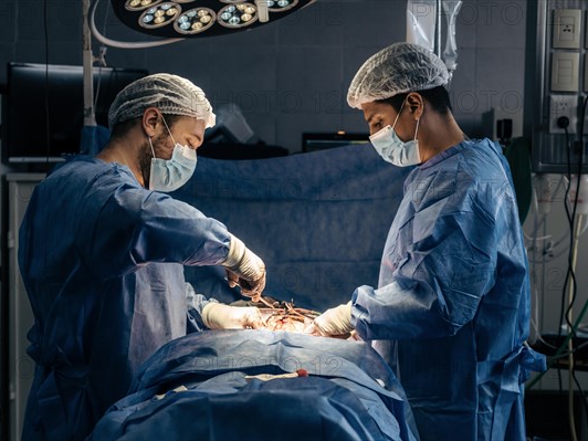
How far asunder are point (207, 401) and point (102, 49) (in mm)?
2041

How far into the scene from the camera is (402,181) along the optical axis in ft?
9.49

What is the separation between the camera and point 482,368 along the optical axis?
218 centimetres

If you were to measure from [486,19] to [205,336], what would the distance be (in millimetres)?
3530

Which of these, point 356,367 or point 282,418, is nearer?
point 282,418

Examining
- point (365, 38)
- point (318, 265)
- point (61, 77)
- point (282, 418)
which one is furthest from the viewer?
point (365, 38)

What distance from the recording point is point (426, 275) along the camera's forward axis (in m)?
2.05

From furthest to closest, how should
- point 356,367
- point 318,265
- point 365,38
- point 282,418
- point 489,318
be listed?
point 365,38, point 318,265, point 489,318, point 356,367, point 282,418

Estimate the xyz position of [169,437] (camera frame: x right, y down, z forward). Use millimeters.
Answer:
(-224, 391, 1385)

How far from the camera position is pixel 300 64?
4.84m

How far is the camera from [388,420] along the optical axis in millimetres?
1591

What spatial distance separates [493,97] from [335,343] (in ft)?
10.4

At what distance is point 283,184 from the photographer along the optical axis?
2.92m

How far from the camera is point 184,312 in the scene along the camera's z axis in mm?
2491

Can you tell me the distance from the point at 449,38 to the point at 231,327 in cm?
139

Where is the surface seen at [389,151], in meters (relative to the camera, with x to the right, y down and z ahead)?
(0.30, -0.22, 2.41)

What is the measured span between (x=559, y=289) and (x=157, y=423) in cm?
336

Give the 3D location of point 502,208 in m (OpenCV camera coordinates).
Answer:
(0.59, -0.03, 2.17)

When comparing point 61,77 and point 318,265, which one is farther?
point 61,77

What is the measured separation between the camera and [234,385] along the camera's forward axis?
5.23 feet

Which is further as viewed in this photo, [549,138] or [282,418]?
[549,138]

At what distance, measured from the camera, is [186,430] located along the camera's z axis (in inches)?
54.7

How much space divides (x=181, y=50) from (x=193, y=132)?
8.15ft
